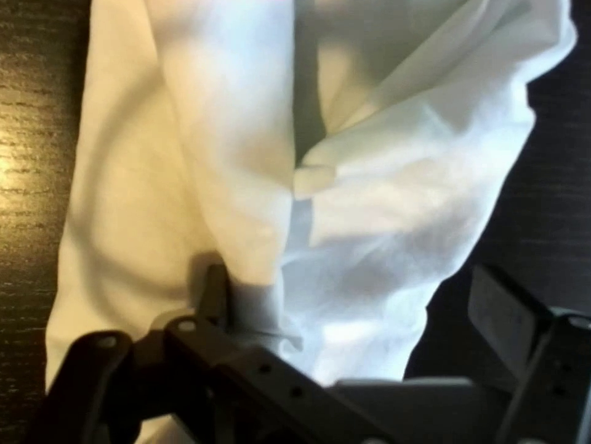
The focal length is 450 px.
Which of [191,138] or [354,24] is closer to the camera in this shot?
[191,138]

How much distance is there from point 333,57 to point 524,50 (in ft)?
0.202

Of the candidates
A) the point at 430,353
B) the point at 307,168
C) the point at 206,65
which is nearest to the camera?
the point at 206,65

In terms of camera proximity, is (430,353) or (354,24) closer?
(354,24)

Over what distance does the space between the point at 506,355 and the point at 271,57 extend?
0.116 meters

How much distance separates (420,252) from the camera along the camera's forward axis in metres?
0.167

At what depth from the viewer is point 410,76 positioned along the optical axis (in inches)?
6.24

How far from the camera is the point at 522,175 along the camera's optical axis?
0.205 metres

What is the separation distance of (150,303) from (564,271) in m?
0.188

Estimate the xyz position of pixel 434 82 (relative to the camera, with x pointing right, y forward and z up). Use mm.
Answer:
(47, 158, 48)

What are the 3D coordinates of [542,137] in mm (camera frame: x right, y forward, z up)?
(107, 203, 36)

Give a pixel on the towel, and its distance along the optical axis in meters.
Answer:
(234,123), 0.136 meters

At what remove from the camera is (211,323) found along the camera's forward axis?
4.63 inches

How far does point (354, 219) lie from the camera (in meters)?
0.158

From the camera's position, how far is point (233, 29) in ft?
0.429

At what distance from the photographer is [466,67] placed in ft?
0.501

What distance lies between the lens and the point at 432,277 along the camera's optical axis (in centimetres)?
17.2

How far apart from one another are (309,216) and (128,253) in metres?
0.069
